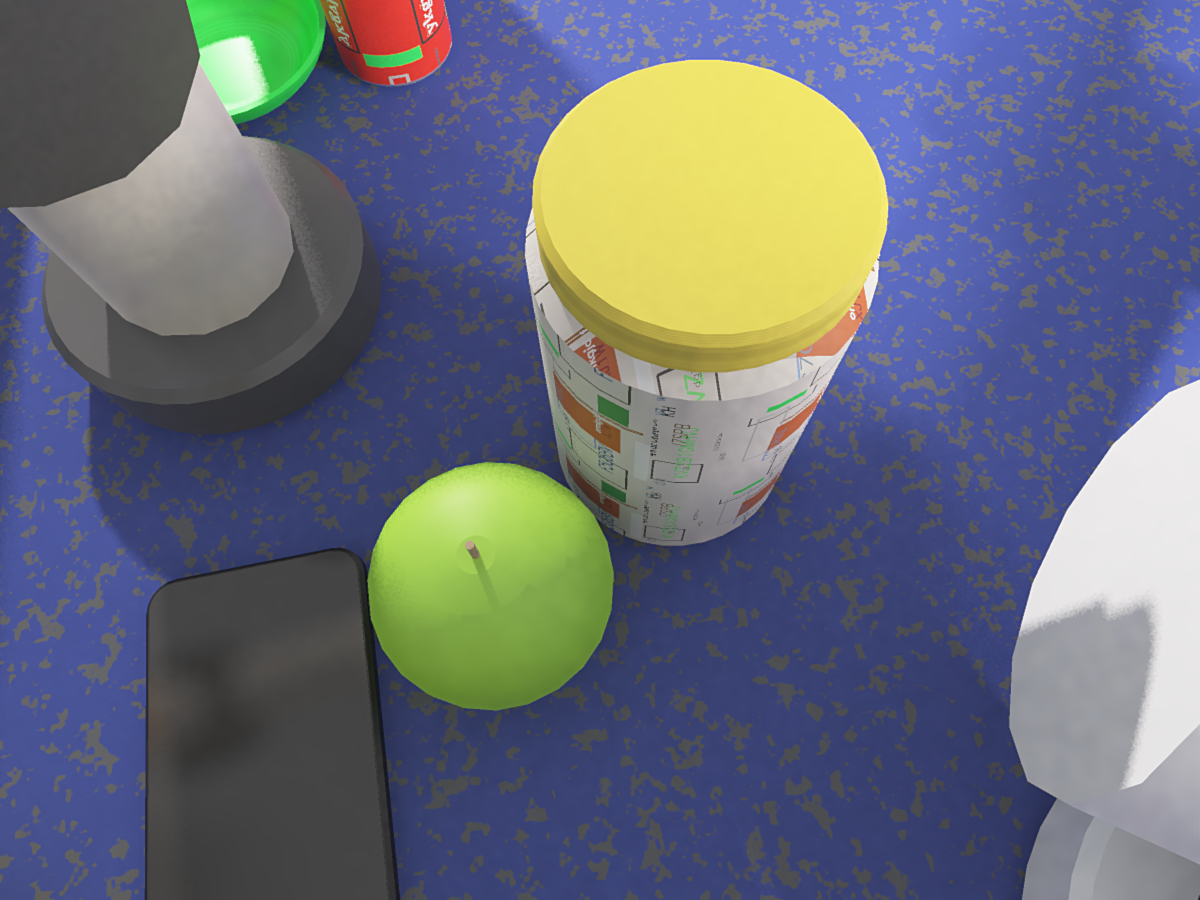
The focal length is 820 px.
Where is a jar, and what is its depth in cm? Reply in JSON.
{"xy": [696, 287], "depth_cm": 17.0}
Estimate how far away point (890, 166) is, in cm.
36.3
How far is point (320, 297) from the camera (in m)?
0.301
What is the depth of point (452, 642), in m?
0.224
